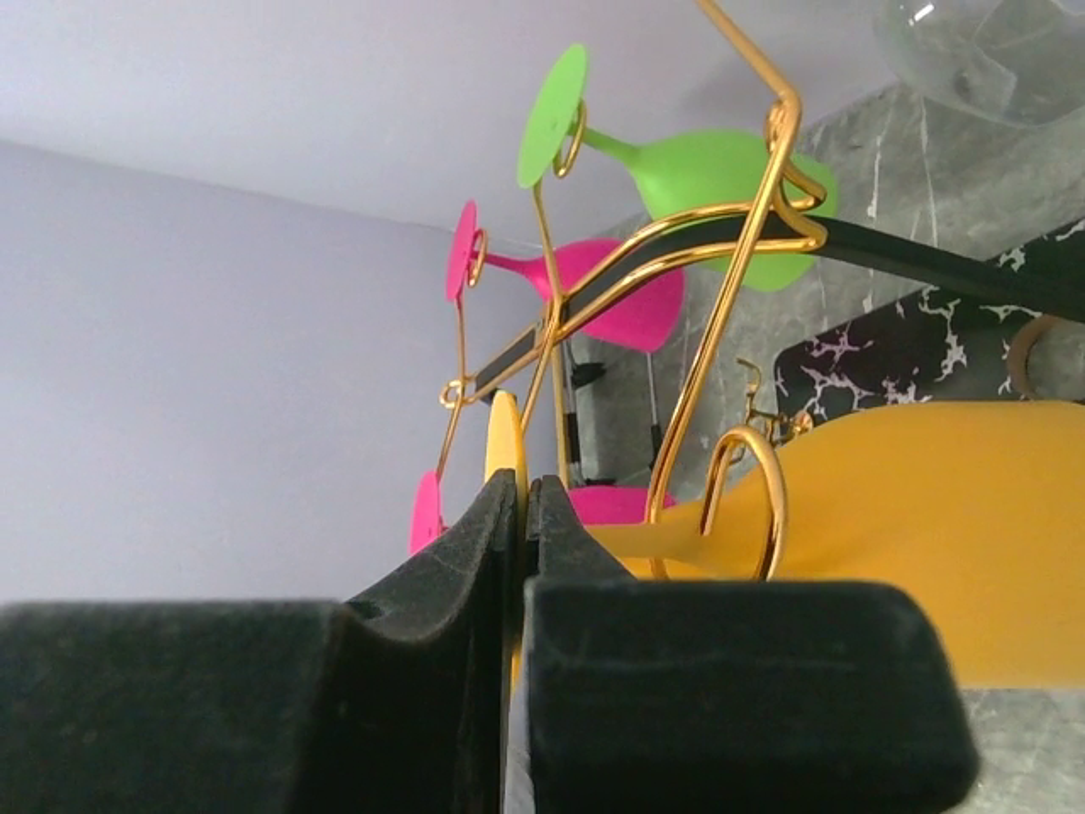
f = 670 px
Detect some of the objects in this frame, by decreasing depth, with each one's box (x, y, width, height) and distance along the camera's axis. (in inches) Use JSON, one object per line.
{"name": "pink plastic wine glass", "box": [446, 200, 239, 153], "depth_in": 19.8}
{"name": "black marble board", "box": [775, 219, 310, 205], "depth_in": 16.4}
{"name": "pink plastic wine glass", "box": [410, 470, 36, 85], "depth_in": 15.8}
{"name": "green plastic wine glass", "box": [517, 44, 320, 248], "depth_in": 14.2}

